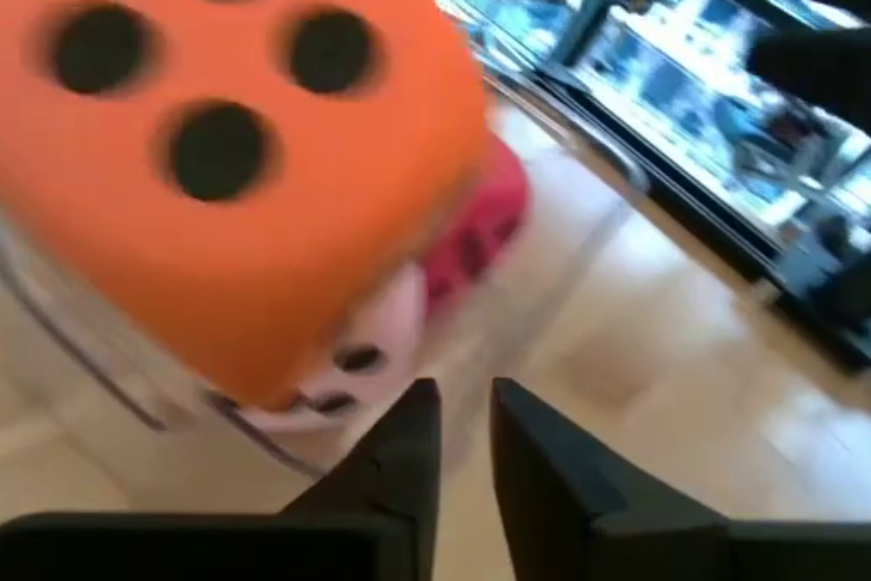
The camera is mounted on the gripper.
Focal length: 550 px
Along the hand's up/down axis, how far is the orange die located at (222,164) from the gripper's pointing line?
up 1.8 inches

To center the gripper on the orange die located at (222,164), go left or right?
left

